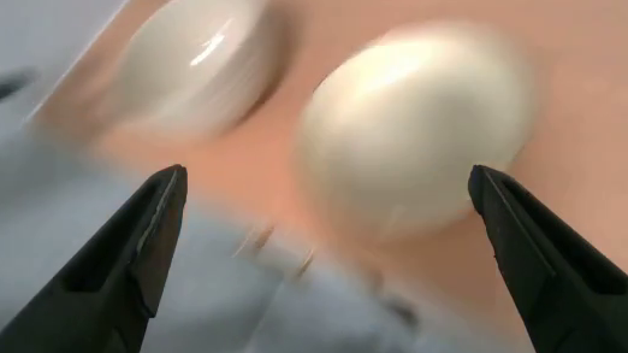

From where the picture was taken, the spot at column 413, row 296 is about 20 centimetres away.
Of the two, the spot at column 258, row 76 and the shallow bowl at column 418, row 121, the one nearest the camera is the shallow bowl at column 418, row 121.
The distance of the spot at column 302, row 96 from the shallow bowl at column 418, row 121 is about 9 centimetres.
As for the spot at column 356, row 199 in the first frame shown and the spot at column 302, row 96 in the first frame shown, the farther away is the spot at column 302, row 96 in the first frame shown.
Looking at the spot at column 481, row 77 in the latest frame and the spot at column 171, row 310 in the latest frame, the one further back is the spot at column 171, row 310 in the latest frame.
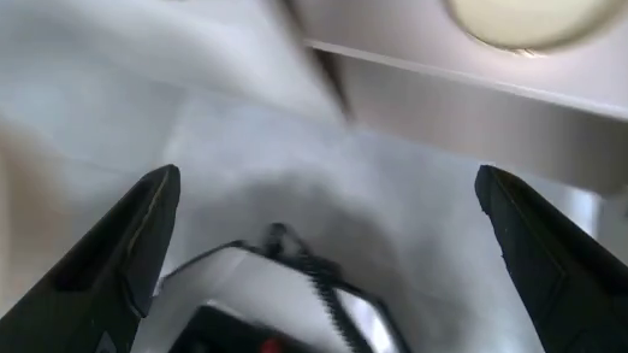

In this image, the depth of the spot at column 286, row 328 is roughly 76 centimetres.
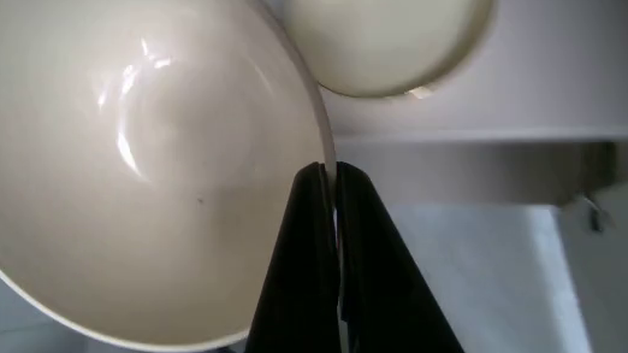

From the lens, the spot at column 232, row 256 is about 17 centimetres away.
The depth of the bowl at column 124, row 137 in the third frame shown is 18 centimetres.
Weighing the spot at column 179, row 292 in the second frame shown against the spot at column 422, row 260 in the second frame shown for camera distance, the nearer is the spot at column 422, row 260 in the second frame shown.
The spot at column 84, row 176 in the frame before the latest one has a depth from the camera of 71 centimetres.
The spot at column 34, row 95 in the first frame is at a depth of 50 centimetres.
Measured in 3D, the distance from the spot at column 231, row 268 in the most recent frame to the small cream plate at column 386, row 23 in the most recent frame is 22 centimetres.
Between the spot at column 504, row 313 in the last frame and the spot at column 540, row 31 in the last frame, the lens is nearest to the spot at column 540, row 31 in the last frame.
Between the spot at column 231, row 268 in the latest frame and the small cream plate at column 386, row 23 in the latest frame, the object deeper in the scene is the small cream plate at column 386, row 23 in the latest frame.
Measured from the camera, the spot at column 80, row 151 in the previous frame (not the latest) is 69 centimetres away.
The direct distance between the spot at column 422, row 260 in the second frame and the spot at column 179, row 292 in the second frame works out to 51 centimetres.
